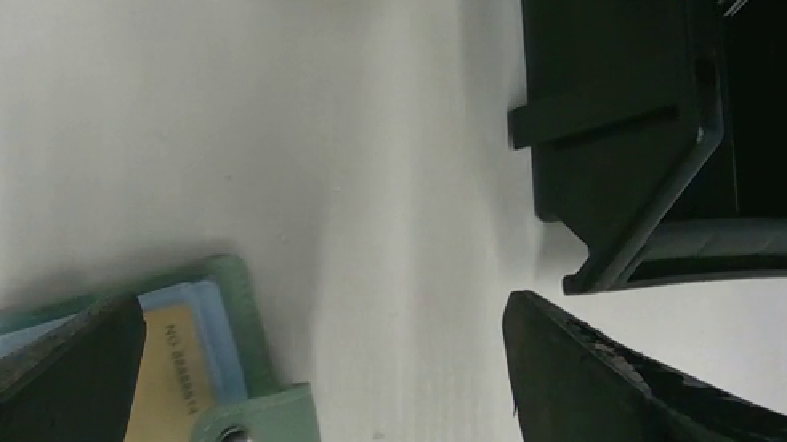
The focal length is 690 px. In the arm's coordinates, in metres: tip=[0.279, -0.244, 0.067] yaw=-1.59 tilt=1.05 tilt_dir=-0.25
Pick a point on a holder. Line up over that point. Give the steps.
Holder: at (270, 431)
Going straight down, the gripper lands at: (253, 308)
Offset right in the image ~ -0.001 m
Offset up in the image ~ -0.031 m
Image right, in the arm's axes = (cos(yaw), sin(yaw)) = (cos(-1.59), sin(-1.59)) = (-0.019, -1.000)
Image up, in the arm's axes = (-sin(yaw), cos(yaw)) = (1.000, -0.019)
Move = offset right * image right + offset up * image up = -0.001 * (-0.019, -1.000) + (-0.031) * (1.000, -0.019) = (-0.031, 0.002) m
Target = tip + move = (0.279, -0.244) + (-0.031, 0.002) = (0.248, -0.242) m
Distance to move = sqrt((-0.031)**2 + 0.002**2) = 0.031 m
Lined up before moving (within 0.02 m)? 0.031 >= 0.02, so no
